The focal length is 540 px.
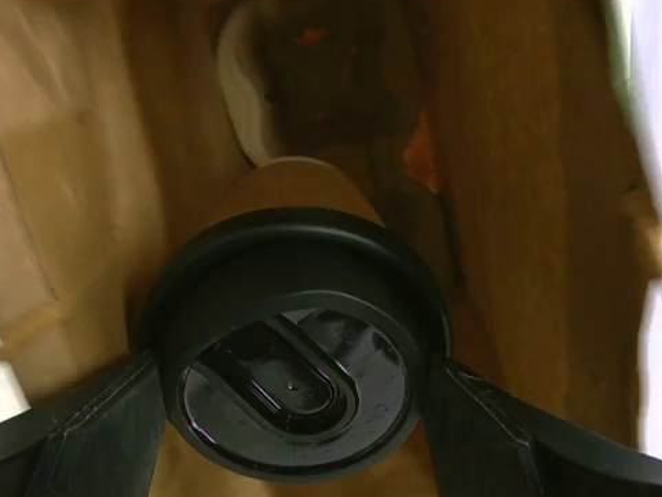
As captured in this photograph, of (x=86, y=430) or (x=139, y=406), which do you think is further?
(x=139, y=406)

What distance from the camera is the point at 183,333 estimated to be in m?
0.123

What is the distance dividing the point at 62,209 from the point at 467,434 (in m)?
0.104

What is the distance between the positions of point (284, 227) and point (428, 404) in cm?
5.2

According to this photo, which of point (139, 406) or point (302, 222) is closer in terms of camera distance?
point (139, 406)

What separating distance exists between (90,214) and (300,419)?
7.6 centimetres

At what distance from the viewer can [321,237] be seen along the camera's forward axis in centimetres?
13.0

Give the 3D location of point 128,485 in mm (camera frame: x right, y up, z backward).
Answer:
(-39, -45, -100)

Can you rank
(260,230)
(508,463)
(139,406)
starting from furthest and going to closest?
(260,230) → (139,406) → (508,463)

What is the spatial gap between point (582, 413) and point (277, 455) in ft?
0.277

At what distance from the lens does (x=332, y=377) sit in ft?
0.434

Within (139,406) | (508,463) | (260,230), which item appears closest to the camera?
(508,463)

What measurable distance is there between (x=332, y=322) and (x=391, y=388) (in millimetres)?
23

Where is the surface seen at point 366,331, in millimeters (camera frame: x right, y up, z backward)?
(8, -20, -128)

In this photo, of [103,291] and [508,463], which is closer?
[508,463]

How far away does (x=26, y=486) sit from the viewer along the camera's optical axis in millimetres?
62

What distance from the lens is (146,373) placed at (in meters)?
0.113

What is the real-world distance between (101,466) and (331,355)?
0.061 meters

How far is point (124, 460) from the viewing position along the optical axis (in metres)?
0.098

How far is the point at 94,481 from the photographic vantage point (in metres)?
0.083

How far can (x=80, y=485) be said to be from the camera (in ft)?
0.255

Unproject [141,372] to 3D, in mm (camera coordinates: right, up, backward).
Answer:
(-40, -26, -111)

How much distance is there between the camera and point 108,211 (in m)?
0.146
